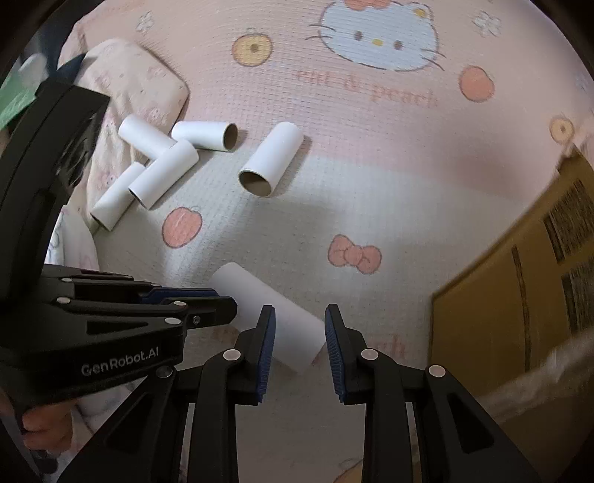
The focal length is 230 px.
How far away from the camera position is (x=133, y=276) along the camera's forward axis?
0.213m

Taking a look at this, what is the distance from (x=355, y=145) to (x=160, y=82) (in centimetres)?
35.2

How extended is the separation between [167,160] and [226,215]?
121mm

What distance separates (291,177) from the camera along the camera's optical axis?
28.8 cm

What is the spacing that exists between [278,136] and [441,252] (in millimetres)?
259

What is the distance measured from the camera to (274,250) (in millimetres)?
235

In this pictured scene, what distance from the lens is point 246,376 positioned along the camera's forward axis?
0.072m

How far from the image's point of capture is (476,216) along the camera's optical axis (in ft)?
0.868

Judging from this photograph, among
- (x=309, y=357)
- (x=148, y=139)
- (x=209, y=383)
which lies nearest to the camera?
(x=209, y=383)

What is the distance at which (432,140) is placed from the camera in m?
0.278

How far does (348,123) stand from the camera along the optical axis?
0.981 ft

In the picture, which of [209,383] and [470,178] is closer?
[209,383]

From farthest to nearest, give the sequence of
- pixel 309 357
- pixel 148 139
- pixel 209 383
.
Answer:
pixel 148 139 → pixel 309 357 → pixel 209 383

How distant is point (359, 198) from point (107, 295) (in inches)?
10.82

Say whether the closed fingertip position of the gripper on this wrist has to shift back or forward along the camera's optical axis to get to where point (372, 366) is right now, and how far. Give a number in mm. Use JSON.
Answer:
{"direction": "back", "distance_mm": 58}

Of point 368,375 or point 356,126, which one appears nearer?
point 368,375

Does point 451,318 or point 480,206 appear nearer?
point 451,318

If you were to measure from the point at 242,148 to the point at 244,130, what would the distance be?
39mm

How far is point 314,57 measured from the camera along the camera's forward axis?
24.3cm

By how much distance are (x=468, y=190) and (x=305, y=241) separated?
0.274 m

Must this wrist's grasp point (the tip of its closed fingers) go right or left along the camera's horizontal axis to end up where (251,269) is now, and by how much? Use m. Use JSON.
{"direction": "left", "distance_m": 0.044}

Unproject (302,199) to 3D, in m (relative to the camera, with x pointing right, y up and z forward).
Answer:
(0.009, 0.061, 0.272)

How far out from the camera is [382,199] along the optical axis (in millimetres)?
279

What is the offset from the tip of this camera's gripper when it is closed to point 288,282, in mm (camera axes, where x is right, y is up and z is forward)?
(-7, 5, 89)

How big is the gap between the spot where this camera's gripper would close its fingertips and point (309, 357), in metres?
0.046

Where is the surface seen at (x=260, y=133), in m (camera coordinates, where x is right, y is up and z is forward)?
(-0.052, 0.177, 0.314)

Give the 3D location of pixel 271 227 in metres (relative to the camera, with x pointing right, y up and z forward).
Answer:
(-0.026, 0.025, 0.250)
